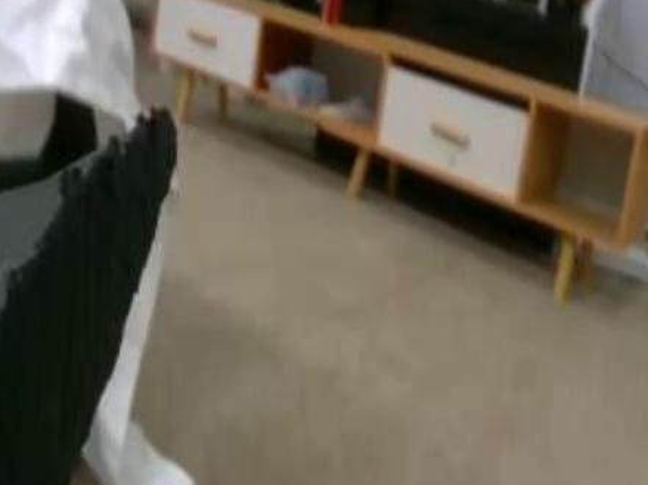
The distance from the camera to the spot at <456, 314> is 5.4 feet.
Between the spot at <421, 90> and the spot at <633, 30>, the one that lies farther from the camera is the spot at <633, 30>.
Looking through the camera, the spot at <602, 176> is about 6.5 feet away.
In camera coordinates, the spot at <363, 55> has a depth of 7.5 feet.
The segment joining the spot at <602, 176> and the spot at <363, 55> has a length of 2.6 feet.
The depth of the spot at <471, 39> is 7.2 feet.
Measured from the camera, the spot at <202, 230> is 5.8 feet away.
